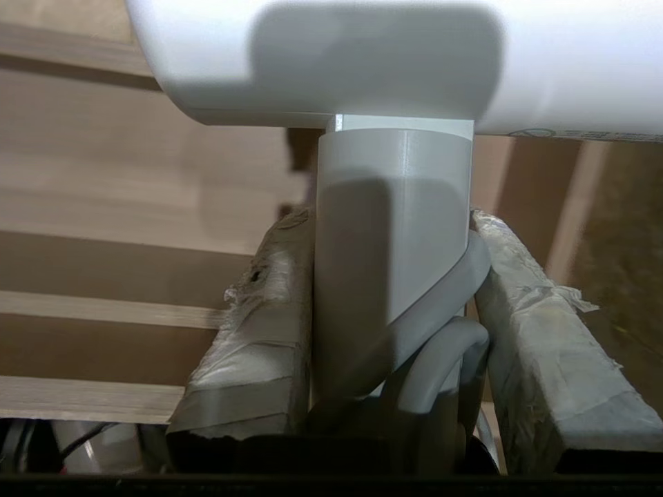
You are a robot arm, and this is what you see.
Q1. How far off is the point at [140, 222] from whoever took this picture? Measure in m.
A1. 0.379

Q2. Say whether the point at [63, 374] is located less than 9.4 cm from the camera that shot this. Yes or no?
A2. no

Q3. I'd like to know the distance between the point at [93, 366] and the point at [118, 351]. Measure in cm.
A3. 1.6

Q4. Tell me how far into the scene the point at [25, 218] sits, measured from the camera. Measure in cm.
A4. 36.7

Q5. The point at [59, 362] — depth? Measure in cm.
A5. 23.6

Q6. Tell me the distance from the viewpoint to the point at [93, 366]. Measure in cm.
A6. 23.6

